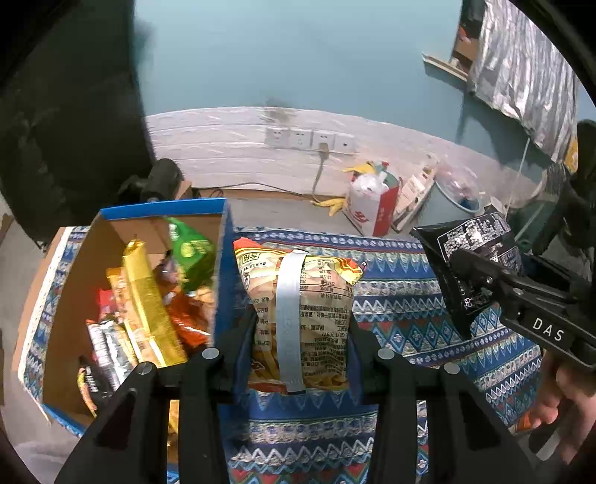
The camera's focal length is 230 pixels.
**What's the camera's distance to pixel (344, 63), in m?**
approx. 0.537m

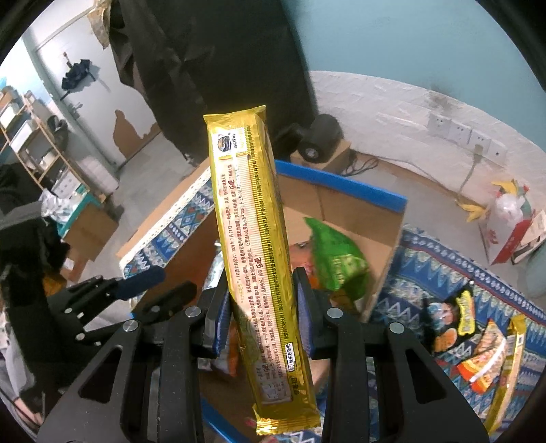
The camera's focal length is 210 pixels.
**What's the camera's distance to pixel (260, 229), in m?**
approx. 0.094m

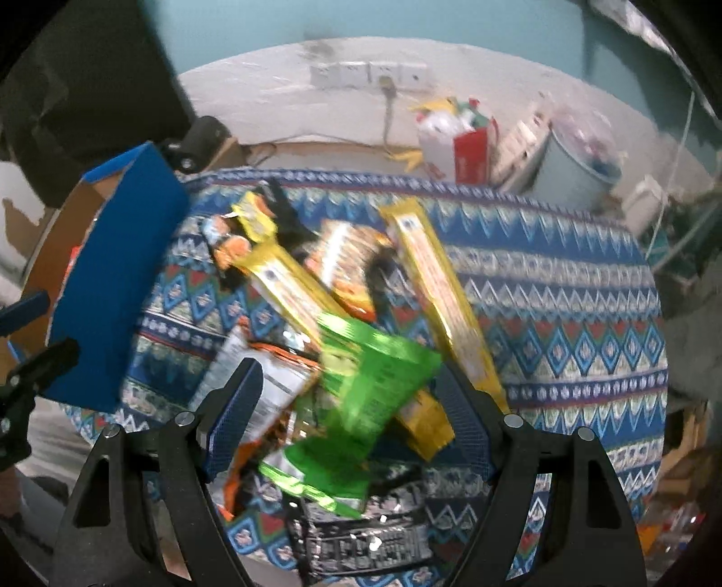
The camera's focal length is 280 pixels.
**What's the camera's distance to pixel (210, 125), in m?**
approx. 0.771m

